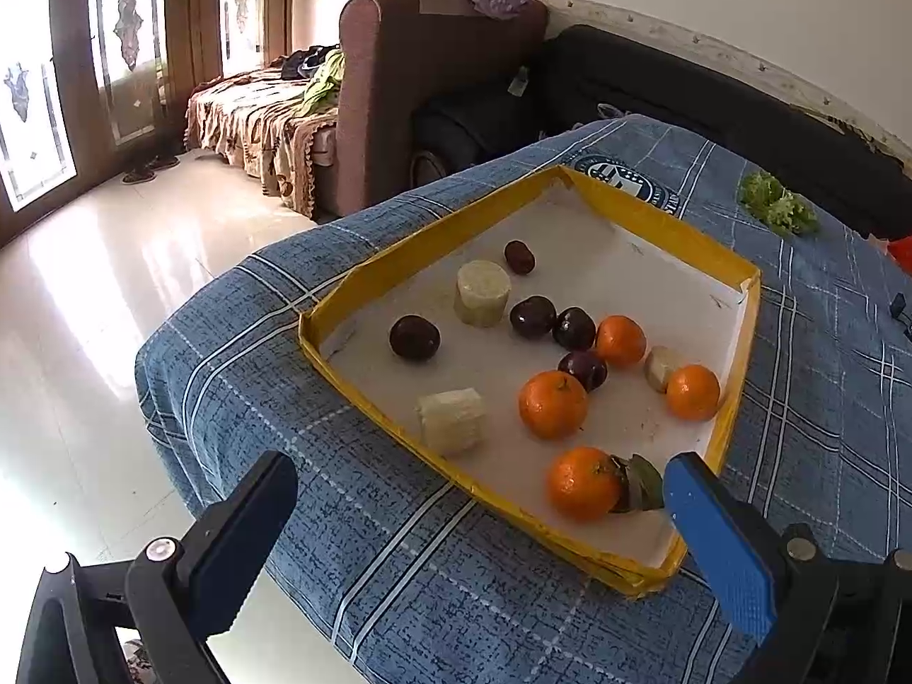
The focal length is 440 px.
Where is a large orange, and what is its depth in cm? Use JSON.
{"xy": [552, 402], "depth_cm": 22.0}
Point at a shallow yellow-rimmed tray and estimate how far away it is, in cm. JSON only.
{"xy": [610, 255], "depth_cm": 37.5}
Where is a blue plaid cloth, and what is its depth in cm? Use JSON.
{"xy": [489, 638], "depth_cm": 14.9}
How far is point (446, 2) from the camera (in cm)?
113.5
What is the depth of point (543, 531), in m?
0.160
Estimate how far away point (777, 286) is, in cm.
38.7
